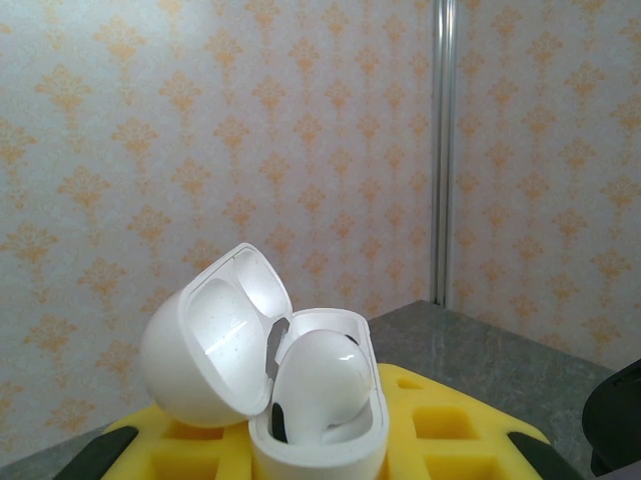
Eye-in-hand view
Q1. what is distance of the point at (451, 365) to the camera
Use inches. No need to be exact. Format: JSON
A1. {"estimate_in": 27}

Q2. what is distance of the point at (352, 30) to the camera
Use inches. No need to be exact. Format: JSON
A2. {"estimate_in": 28}

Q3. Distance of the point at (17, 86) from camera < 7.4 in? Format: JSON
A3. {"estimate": false}

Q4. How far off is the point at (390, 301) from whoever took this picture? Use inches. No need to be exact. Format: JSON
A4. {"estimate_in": 35}

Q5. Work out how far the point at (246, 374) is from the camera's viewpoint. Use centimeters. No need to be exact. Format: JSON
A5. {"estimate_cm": 6}

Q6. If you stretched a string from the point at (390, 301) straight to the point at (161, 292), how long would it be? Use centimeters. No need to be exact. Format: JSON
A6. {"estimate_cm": 50}

